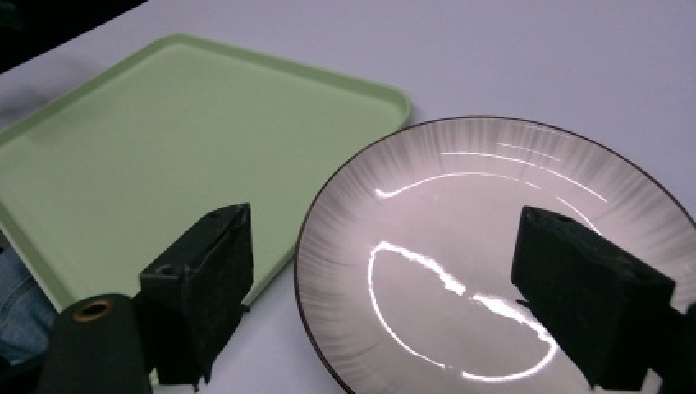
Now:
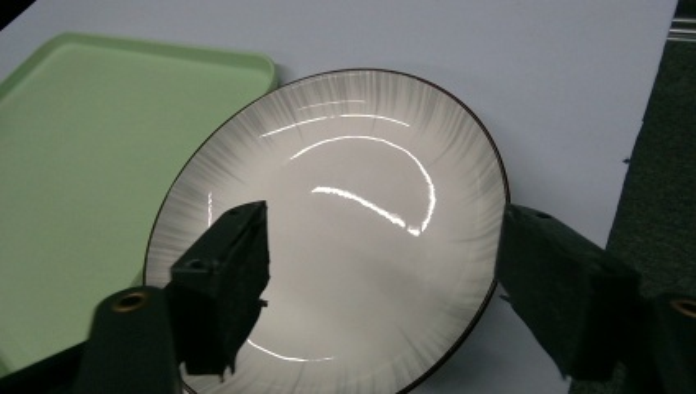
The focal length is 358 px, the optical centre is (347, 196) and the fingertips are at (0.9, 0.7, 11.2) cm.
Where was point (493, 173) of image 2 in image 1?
[688, 241]
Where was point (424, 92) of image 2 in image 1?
[591, 152]
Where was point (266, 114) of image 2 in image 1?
[413, 142]
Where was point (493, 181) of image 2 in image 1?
[688, 249]
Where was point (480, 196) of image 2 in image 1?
[665, 261]
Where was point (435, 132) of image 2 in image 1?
[600, 189]
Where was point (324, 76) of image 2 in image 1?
[479, 119]
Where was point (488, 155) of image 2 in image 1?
[679, 222]
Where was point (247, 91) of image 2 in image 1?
[376, 120]
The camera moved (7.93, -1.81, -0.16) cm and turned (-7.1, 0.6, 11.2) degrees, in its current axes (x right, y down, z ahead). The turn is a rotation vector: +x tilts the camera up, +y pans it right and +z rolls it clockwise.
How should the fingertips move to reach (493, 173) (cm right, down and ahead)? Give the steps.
Match in image 1: (688, 241)
Lens distortion: small
Corrected for the turn = (688, 241) rotated by (7.1, -0.6, -11.2) degrees = (680, 130)
Disparity in x = 680 - 493 = 187 px
Pixels from centre = 680 - 347 = 333 px
Depth = (focal length · move right - pixels from centre · move ahead) / disparity = (358 · 7.93 - 333 · (-0.16)) / 187 = (2838.94 - (-53.28)) / 187 = 2892.22 / 187 = 15.5 cm
Right of the camera = (x - centre x) · depth / focal length = (493 - 347) · 15.5 / 358 = 6.3 cm
Down from the camera = (y - centre y) · depth / focal length = (173 - 196) · 15.5 / 358 = -1.0 cm
Offset = (right, down, depth) - fingertips = (6.3, -1.0, 15.5) - (0.9, 0.7, 11.2) = (5.4, -1.7, 4.3) cm
If I closed now, would that point be between the fingertips? no
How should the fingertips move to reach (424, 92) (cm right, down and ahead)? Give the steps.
Match in image 1: (591, 152)
Lens distortion: small
Corrected for the turn = (591, 152) rotated by (7.1, -0.6, -11.2) degrees = (575, 59)
Disparity in x = 575 - 424 = 151 px
Pixels from centre = 575 - 347 = 228 px
Depth = (focal length · move right - pixels from centre · move ahead) / disparity = (358 · 7.93 - 228 · (-0.16)) / 151 = (2838.94 - (-36.48)) / 151 = 2875.42 / 151 = 19.0 cm
Right of the camera = (x - centre x) · depth / focal length = (424 - 347) · 19.0 / 358 = 4.1 cm
Down from the camera = (y - centre y) · depth / focal length = (92 - 196) · 19.0 / 358 = -5.5 cm
Offset = (right, down, depth) - fingertips = (4.1, -5.5, 19.0) - (0.9, 0.7, 11.2) = (3.2, -6.2, 7.8) cm
If I closed now, would that point be between the fingertips? no
